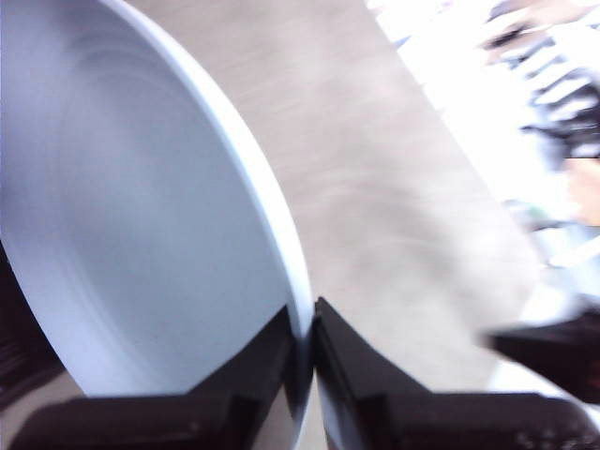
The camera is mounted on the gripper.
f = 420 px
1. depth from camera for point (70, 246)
8.0 in
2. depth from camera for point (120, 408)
2.2 in
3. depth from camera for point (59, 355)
8.0 in
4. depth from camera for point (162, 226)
6.5 in
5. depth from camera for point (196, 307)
6.5 in
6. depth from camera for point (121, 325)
7.9 in
